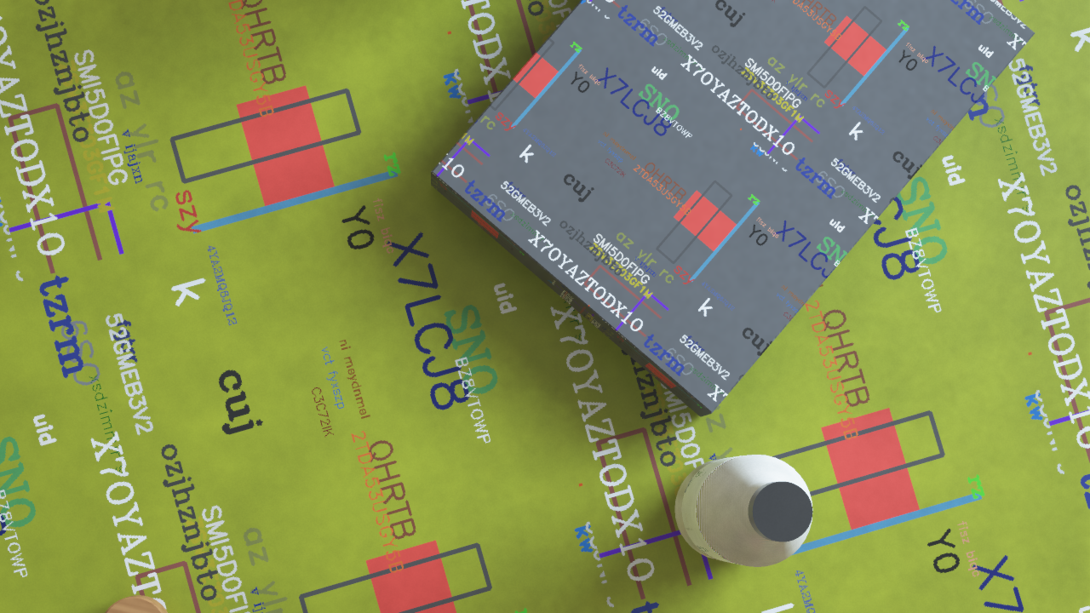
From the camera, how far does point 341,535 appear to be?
1406 millimetres

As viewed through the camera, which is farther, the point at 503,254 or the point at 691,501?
the point at 503,254

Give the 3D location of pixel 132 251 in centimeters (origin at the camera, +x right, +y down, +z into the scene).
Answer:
(-24.3, -3.2, 141.3)

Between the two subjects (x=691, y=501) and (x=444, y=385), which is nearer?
(x=691, y=501)

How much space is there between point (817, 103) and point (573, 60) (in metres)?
0.143

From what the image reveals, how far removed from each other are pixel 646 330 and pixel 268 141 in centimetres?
25.5

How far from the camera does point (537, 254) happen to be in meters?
1.366

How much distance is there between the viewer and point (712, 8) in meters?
1.382

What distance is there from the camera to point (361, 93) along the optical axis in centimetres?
142.7

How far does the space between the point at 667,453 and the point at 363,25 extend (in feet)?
1.025

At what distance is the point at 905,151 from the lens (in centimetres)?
138.1

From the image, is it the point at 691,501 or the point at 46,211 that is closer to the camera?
the point at 691,501

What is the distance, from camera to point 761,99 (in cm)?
138.0

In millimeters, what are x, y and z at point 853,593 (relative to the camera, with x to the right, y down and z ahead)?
(183, 170, 1417)

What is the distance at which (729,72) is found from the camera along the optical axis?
1.380 m

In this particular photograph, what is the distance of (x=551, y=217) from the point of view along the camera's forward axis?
136.8 centimetres

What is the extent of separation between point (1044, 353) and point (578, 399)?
281 mm
